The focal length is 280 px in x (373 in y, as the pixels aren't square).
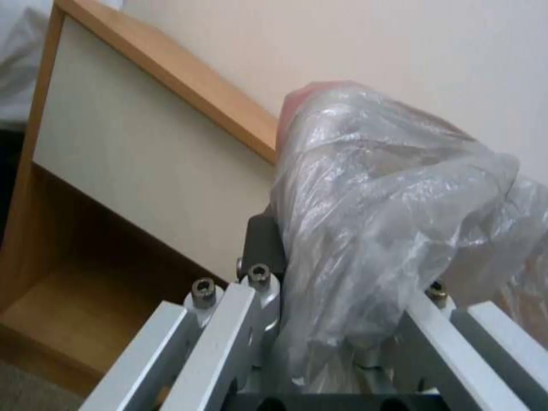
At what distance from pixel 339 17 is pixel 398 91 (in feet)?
0.633

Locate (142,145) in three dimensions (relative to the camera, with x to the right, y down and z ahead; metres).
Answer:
(-0.164, -0.057, 0.346)

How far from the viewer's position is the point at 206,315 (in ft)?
0.321

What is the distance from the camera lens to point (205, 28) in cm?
62.4

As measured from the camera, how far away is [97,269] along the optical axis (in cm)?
58.0

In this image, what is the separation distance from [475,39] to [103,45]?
75.8cm

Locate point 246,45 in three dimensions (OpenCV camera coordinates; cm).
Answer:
(-6.5, -27.5, 63.5)

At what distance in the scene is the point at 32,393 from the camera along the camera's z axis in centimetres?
43.9

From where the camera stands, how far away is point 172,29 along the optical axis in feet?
2.042

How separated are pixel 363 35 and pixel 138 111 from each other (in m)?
0.521

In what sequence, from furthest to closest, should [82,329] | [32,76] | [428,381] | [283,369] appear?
[82,329], [32,76], [283,369], [428,381]

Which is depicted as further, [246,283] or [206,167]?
[206,167]

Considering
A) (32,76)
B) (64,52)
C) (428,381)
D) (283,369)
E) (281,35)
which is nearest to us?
(428,381)

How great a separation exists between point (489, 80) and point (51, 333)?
0.986m

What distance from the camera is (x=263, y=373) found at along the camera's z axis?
0.102 metres

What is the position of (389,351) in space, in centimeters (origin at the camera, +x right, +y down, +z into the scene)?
(3.9, 3.7, 9.6)

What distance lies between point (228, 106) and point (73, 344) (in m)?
0.387

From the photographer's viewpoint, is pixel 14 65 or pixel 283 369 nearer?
pixel 283 369

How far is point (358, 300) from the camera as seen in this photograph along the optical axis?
0.089 meters

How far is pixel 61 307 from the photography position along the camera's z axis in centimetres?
48.4

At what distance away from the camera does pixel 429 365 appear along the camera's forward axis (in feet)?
0.248

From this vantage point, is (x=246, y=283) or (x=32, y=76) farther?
(x=32, y=76)

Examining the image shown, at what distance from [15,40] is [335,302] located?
47.2 centimetres
